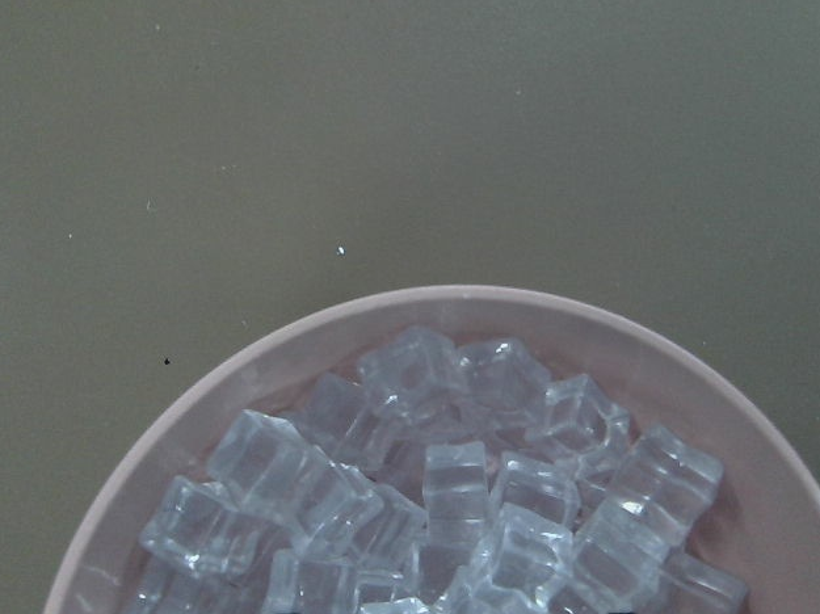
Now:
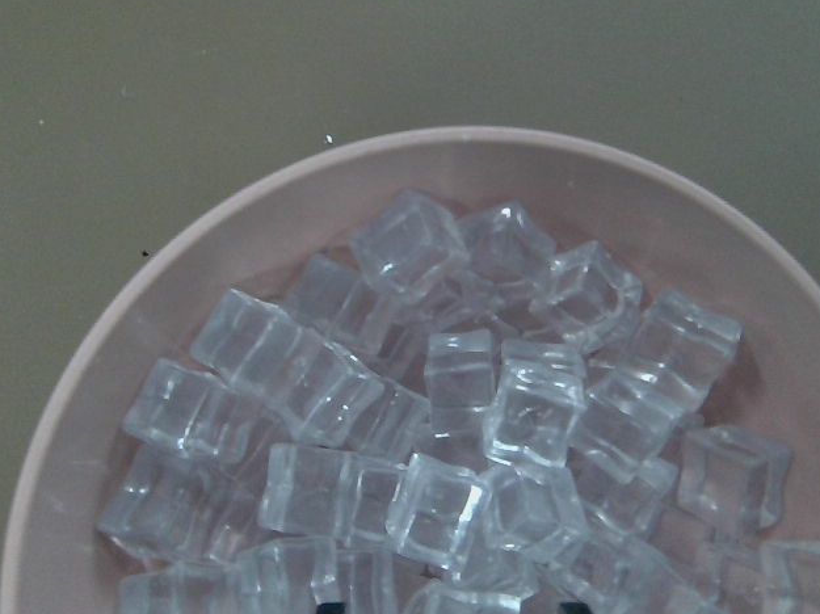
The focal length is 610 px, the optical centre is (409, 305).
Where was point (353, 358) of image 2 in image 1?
[356, 476]
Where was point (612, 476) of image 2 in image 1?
[596, 600]
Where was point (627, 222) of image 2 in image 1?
[617, 364]
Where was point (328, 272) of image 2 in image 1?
[337, 391]
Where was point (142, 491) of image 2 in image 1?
[153, 598]
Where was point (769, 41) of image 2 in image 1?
[764, 164]
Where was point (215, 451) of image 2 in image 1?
[225, 563]
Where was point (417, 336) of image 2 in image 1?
[417, 445]
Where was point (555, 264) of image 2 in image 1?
[549, 392]
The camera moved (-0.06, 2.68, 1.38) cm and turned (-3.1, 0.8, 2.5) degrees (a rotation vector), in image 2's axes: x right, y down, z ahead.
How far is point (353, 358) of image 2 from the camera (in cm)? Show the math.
Same point in image 1: (356, 476)
Lens distortion: small
Corrected for the turn = (356, 476) rotated by (3.1, -0.8, -2.5) degrees = (355, 443)
Parallax in y = 443 - 358 = 85 px
Pixels from centre = 443 - 305 = 138 px
Depth = (focal length * move down - pixels from centre * move ahead) / parallax = (610 * 2.68 - 138 * 1.38) / 85 = (1634.8 - 190.44) / 85 = 1444.36 / 85 = 17.0 cm
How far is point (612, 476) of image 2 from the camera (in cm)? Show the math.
Same point in image 1: (596, 600)
Lens distortion: small
Corrected for the turn = (596, 600) rotated by (3.1, -0.8, -2.5) degrees = (594, 551)
Parallax in y = 551 - 476 = 75 px
Pixels from centre = 551 - 305 = 246 px
Depth = (focal length * move down - pixels from centre * move ahead) / parallax = (610 * 2.68 - 246 * 1.38) / 75 = (1634.8 - 339.48) / 75 = 1295.32 / 75 = 17.3 cm
